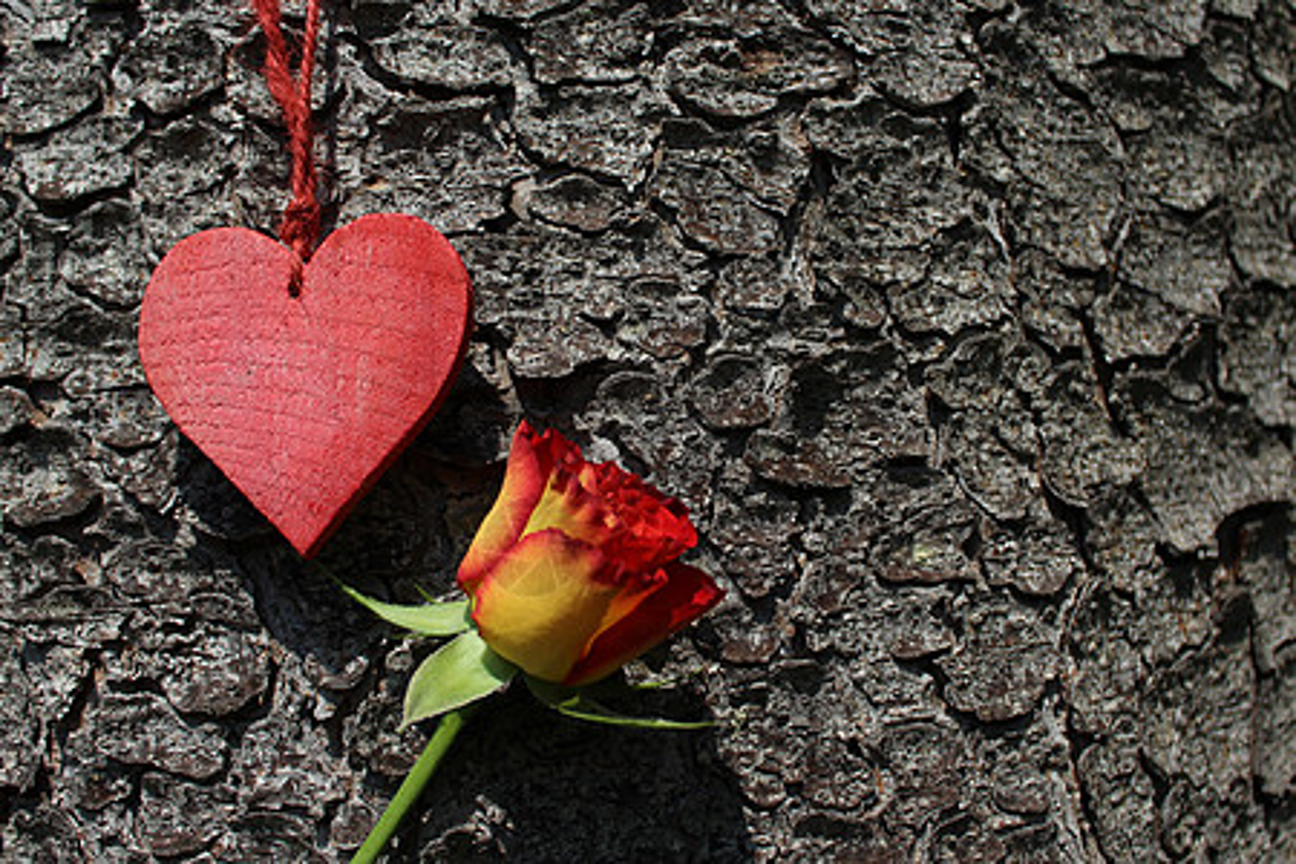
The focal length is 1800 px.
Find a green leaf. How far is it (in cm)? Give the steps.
Pixel: (600, 712)
Edge pixels: (528, 686), (712, 724)
Size in the image = sqrt((712 - 528)^2 + (724 - 686)^2) = 188 px
Actual size ≈ 4.1 cm
Distance from the camera = focal length * actual size / size in the image = 1800 * 4.1 / 188 = 39.3 cm
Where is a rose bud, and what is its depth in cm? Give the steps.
Pixel: (580, 565)
Edge pixels: (505, 473), (655, 643)
Size in the image = sqrt((655 - 505)^2 + (643 - 473)^2) = 227 px
Actual size ≈ 4.8 cm
Distance from the camera = focal length * actual size / size in the image = 1800 * 4.8 / 227 = 38.1 cm
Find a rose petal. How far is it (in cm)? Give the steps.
Pixel: (551, 603)
Edge pixels: (479, 629), (663, 583)
Size in the image = sqrt((663 - 479)^2 + (629 - 583)^2) = 190 px
Actual size ≈ 4.0 cm
Distance from the camera = focal length * actual size / size in the image = 1800 * 4.0 / 190 = 37.9 cm
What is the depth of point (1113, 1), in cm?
46.4
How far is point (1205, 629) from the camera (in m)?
0.475
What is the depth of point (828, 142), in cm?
43.4
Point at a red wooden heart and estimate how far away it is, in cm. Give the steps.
Pixel: (306, 358)
Edge pixels: (171, 416), (470, 289)
Size in the image = sqrt((470 - 171)^2 + (416 - 289)^2) = 325 px
Actual size ≈ 7.4 cm
Distance from the camera = focal length * actual size / size in the image = 1800 * 7.4 / 325 = 41.0 cm
